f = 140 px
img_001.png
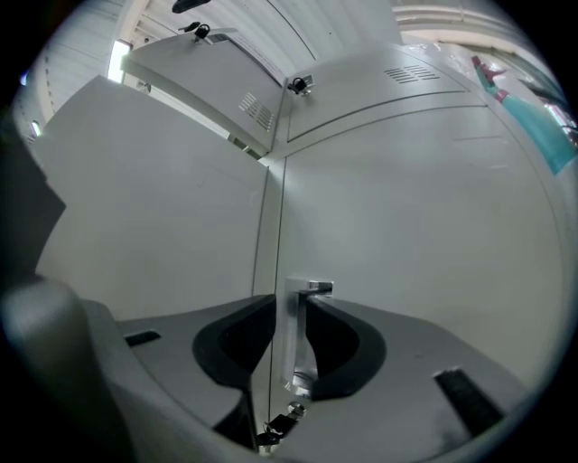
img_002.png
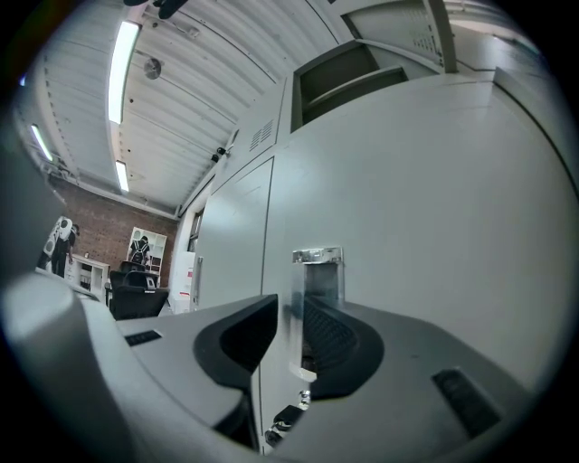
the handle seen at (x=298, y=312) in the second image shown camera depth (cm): 11.8
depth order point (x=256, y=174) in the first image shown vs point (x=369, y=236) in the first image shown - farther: point (x=256, y=174) in the first image shown
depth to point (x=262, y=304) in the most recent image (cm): 8.9
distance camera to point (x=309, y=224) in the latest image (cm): 12.2
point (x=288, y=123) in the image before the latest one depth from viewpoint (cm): 20.1
